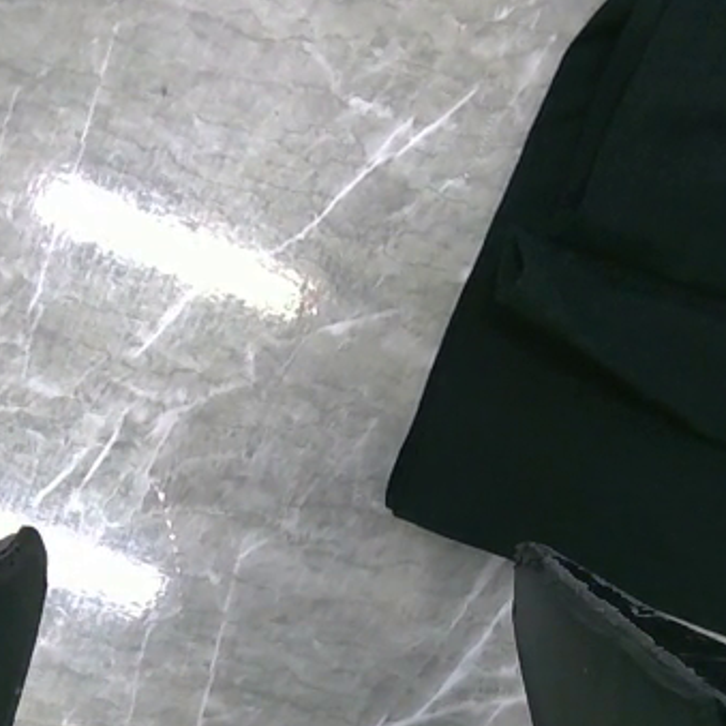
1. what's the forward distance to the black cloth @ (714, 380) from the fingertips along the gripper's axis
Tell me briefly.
Still 10.6 cm.
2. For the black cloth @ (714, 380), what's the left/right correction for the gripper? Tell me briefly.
About 13.1 cm to the right, I think.
